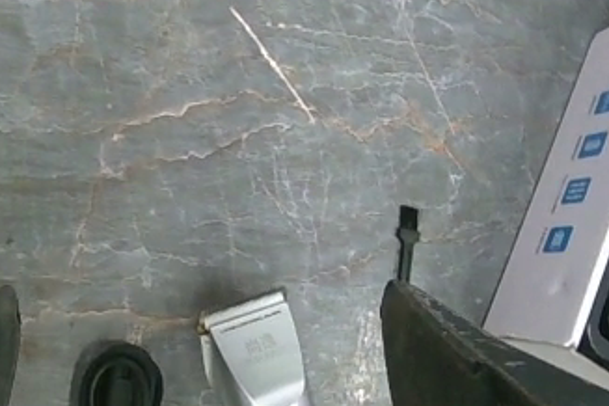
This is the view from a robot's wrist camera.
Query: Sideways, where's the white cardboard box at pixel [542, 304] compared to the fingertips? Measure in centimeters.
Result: 17.1 cm to the right.
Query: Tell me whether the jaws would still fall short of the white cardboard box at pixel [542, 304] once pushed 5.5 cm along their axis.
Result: Yes.
